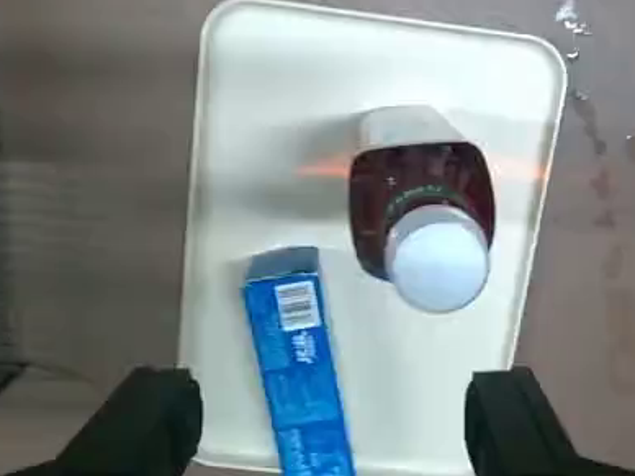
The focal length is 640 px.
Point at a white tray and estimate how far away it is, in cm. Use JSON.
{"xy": [508, 72], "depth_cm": 46.6}
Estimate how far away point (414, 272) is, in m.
0.24
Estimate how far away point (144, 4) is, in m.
0.45
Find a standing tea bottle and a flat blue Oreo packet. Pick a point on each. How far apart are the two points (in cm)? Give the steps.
Standing tea bottle: at (421, 213), depth ≈ 24.8 cm
Flat blue Oreo packet: at (300, 367), depth ≈ 44.9 cm
Gap in the image plane ≈ 13.8 cm
Depth gap = 44.9 - 24.8 = 20.1 cm
Straight-line distance = √(gap in the image plane² + depth gap²) = √(13.8² + 20.1²) = 24.4 cm
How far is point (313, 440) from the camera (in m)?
0.47
